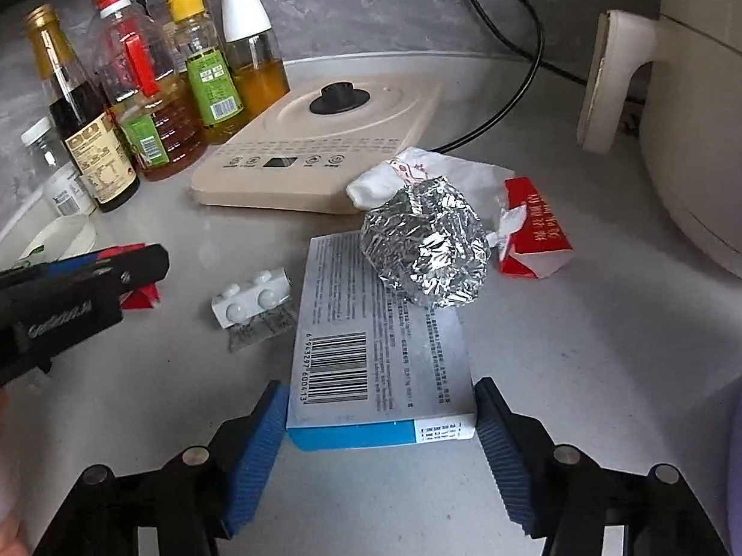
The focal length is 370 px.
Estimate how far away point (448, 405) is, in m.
0.111
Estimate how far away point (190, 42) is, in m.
0.274
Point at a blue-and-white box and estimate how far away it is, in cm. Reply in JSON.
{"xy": [379, 340], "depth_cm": 13.1}
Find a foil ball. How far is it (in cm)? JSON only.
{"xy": [426, 244], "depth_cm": 11.3}
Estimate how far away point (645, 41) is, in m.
0.142
